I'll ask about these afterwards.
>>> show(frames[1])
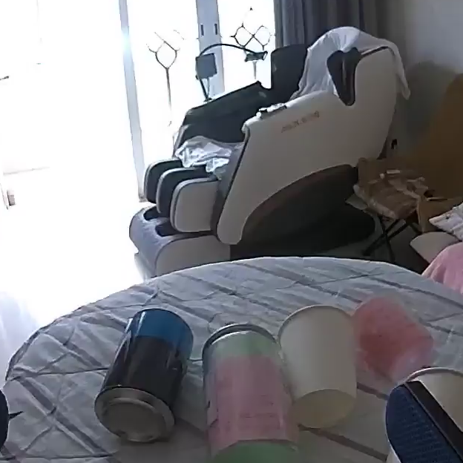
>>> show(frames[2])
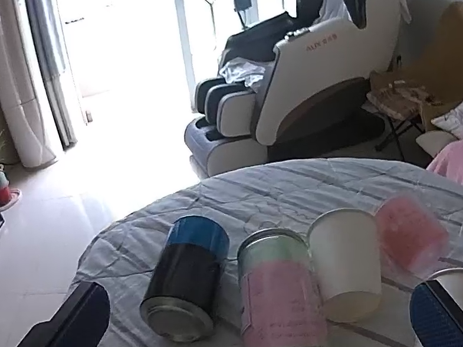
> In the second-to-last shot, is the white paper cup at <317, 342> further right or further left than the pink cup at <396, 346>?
left
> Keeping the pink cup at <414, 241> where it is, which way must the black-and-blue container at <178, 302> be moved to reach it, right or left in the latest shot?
right
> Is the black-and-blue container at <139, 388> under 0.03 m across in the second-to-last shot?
Nope
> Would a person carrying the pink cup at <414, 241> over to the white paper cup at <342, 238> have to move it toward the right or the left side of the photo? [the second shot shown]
left
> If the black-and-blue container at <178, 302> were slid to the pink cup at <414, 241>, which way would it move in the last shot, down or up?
up
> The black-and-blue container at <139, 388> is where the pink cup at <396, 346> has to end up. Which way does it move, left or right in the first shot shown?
left
